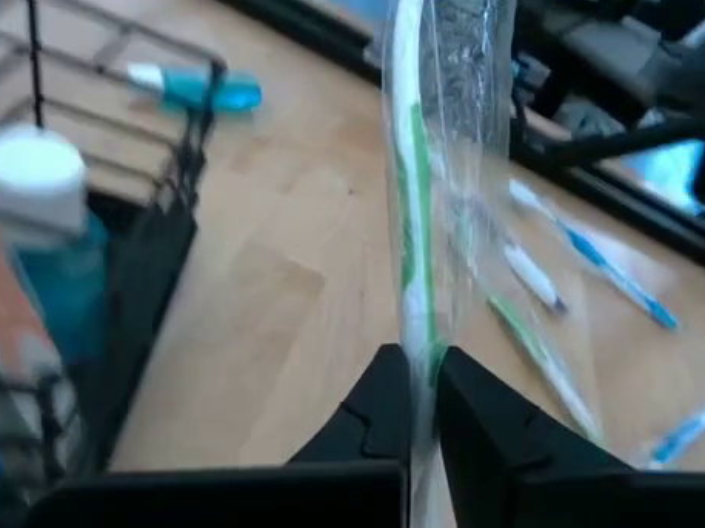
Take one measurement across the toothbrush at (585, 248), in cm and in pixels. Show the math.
Actual size ~ 18.0 cm
Opposite edges: (510, 184), (676, 326)
Size in the image = sqrt((676 - 510)**2 + (326 - 184)**2) = 218 px
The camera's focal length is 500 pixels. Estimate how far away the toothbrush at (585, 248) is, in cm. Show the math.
Distance = focal length * actual size / size in the image = 500 * 18.0 / 218 = 41.3 cm
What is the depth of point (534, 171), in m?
0.51
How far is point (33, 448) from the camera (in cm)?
12.6
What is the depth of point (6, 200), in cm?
11.3
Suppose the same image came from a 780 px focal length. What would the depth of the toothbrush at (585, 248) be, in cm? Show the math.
Distance = focal length * actual size / size in the image = 780 * 18.0 / 218 = 64.4 cm
